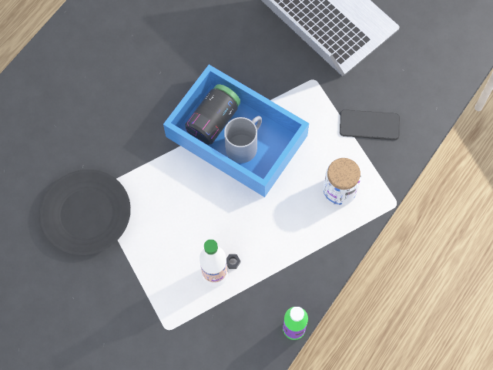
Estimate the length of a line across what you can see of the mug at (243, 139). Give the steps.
Actual size: about 11.6 cm
Opposite edges: (243, 117), (243, 163)
Size in the image = 163 - 117 = 46 px
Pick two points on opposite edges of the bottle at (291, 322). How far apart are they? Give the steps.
Actual size: about 4.9 cm
Opposite edges: (283, 321), (305, 324)
Size in the image = sqrt((305 - 283)^2 + (324 - 321)^2) = 22 px
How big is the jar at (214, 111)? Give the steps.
Actual size: about 14.8 cm
Opposite edges: (195, 137), (231, 90)
Size in the image = sqrt((231 - 195)^2 + (137 - 90)^2) = 59 px
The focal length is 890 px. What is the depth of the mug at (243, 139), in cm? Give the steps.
Distance from the camera = focal length * actual size / size in the image = 890 * 11.6 / 46 = 224.4 cm
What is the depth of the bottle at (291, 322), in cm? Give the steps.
Distance from the camera = focal length * actual size / size in the image = 890 * 4.9 / 22 = 198.2 cm
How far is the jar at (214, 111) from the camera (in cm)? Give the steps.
Distance from the camera = focal length * actual size / size in the image = 890 * 14.8 / 59 = 223.3 cm
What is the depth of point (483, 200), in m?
3.114
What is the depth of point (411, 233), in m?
3.072
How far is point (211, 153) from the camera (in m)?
2.171
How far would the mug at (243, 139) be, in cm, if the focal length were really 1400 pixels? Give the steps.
Distance from the camera = focal length * actual size / size in the image = 1400 * 11.6 / 46 = 353.0 cm
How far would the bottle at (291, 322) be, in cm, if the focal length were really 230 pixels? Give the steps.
Distance from the camera = focal length * actual size / size in the image = 230 * 4.9 / 22 = 51.2 cm
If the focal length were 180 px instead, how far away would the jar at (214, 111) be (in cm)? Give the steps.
Distance from the camera = focal length * actual size / size in the image = 180 * 14.8 / 59 = 45.2 cm
